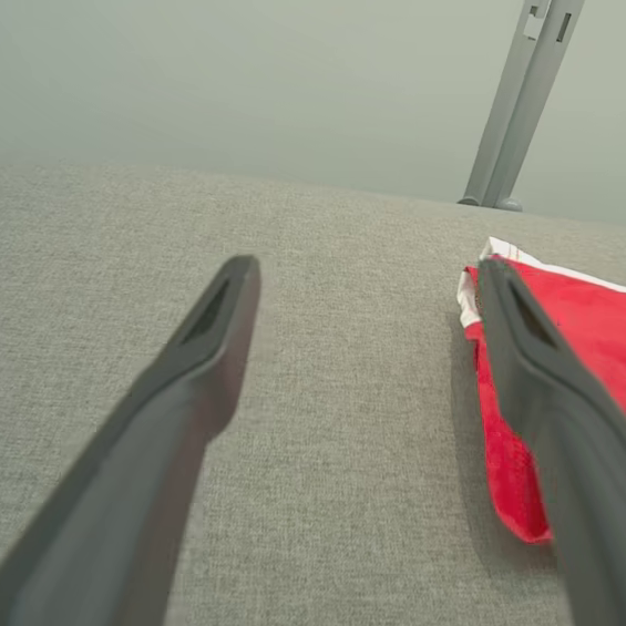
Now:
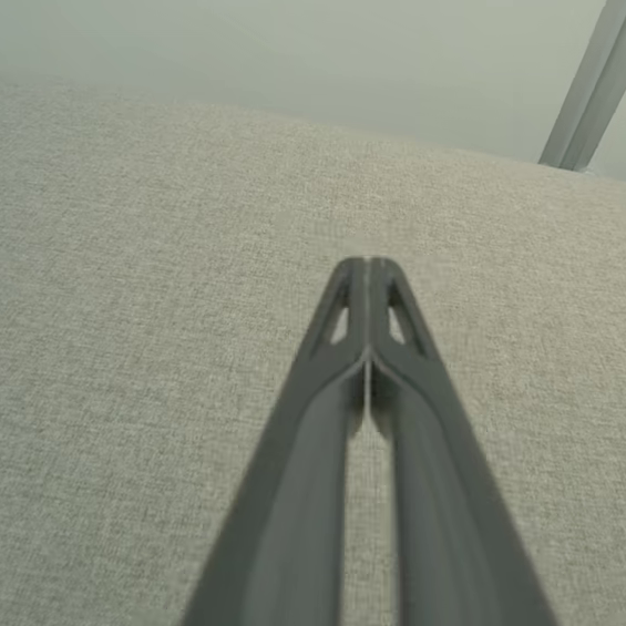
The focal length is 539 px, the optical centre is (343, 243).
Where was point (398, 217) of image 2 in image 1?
[315, 271]
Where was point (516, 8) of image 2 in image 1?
[428, 55]
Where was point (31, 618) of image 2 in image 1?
out of view
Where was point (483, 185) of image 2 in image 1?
[399, 231]
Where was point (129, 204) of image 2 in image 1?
[42, 280]
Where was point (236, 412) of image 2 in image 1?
hidden
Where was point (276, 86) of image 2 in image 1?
[203, 138]
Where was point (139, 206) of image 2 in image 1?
[53, 281]
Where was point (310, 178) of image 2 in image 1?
[229, 238]
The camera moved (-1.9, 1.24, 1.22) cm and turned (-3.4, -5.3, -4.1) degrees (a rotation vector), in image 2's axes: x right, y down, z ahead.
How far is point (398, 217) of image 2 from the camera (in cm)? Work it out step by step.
Same point in image 1: (315, 271)
Lens distortion: small
Corrected for the turn = (315, 271) rotated by (3.4, 5.3, 4.1) degrees = (364, 239)
Disparity in x = 364 - 398 = -34 px
Pixels from centre = 364 - 343 = 21 px
Depth = (focal length * move right - pixels from centre * move ahead) / disparity = (539 * (-1.9) - 21 * 1.22) / (-34) = (-1024.1 - 25.62) / (-34) = -1049.72 / (-34) = 30.9 cm
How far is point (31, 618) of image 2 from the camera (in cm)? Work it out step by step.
Same point in image 1: out of view, so can't triangulate
Depth by eye ~ 14.2 cm
